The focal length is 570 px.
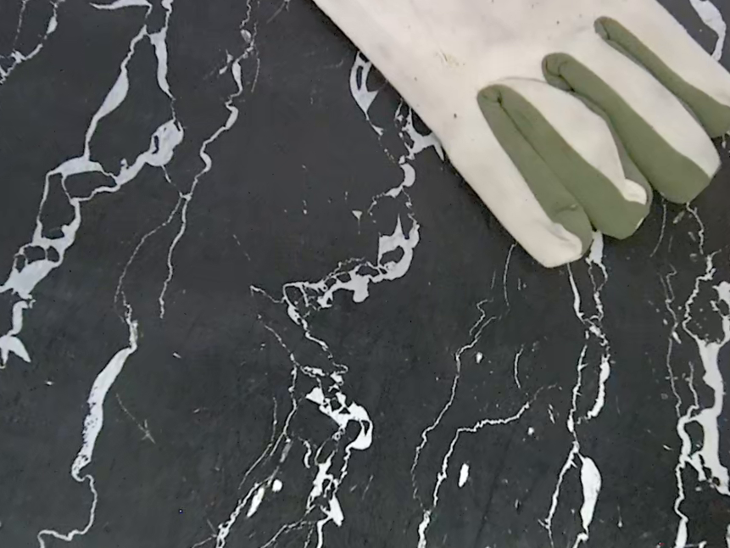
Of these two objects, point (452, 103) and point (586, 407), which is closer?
point (586, 407)

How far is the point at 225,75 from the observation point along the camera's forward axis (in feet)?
0.890

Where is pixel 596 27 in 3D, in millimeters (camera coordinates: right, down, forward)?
(111, -109, 267)

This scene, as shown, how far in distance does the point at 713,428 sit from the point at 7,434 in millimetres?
286

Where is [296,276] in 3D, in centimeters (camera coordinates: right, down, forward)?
(-2.7, 0.2, 24.7)

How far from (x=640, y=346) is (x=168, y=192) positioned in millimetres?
213

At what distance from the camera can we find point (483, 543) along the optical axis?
0.715 feet

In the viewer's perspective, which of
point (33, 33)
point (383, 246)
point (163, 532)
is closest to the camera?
point (163, 532)

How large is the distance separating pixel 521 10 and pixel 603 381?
6.62 inches

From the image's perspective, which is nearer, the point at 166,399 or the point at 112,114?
the point at 166,399

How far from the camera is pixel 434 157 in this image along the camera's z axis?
0.262 meters

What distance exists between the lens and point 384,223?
254mm

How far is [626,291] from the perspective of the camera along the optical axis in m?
0.246

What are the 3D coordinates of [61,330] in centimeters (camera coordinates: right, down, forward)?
(-11.6, 2.2, 24.1)

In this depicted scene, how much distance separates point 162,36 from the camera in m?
0.276

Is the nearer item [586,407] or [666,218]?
[586,407]

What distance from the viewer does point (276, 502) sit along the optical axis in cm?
22.3

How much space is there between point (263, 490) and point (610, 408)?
0.485 feet

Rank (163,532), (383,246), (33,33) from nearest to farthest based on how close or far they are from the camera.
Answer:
(163,532)
(383,246)
(33,33)

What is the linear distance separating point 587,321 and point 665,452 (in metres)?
0.064

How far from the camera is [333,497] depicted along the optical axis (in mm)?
223

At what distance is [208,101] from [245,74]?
2.0 cm

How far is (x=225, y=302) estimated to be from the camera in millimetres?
244
